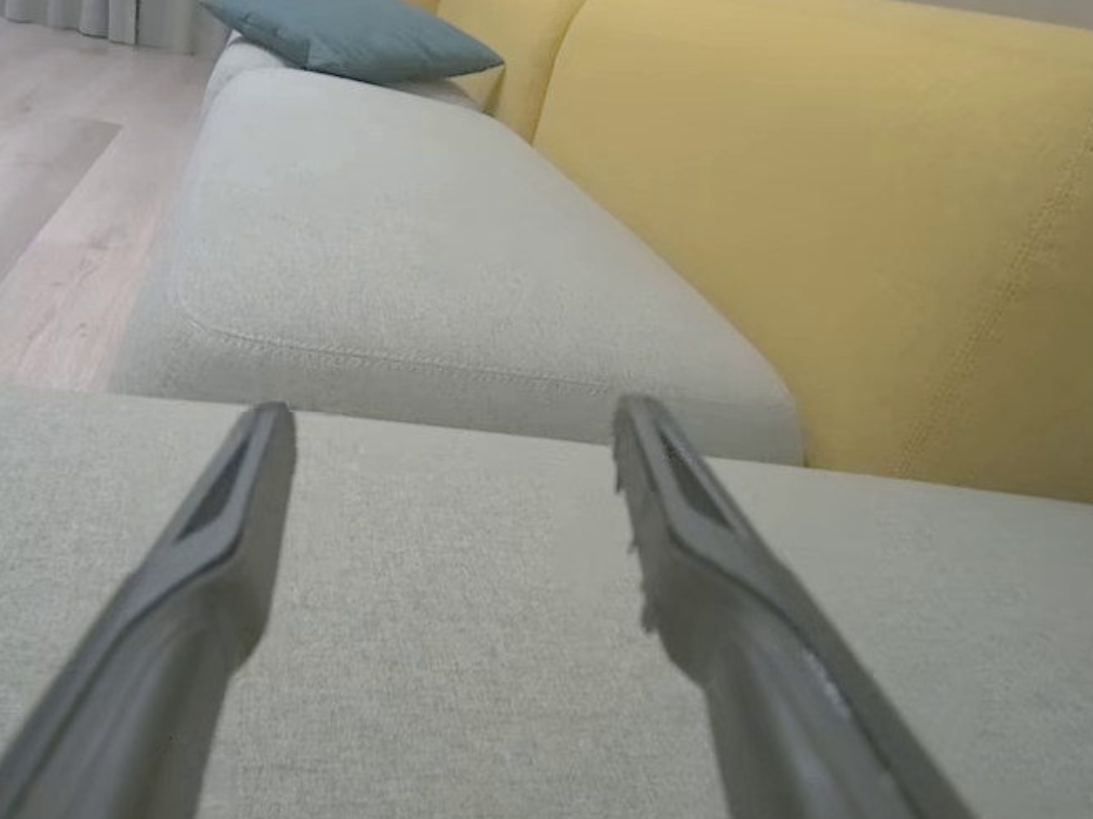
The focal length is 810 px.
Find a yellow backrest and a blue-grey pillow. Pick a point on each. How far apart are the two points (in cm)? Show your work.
Yellow backrest: at (975, 205), depth ≈ 61.9 cm
Blue-grey pillow: at (356, 34), depth ≈ 157.4 cm
Difference in the image plane ≈ 77.5 cm
Depth difference = 157.4 − 61.9 = 95.5 cm
Straight-line distance = √(difference in the image plane² + depth difference²) = √(77.5² + 95.5²) = 123.0 cm
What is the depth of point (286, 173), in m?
0.827
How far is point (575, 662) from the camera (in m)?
0.285
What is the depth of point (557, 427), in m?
0.611
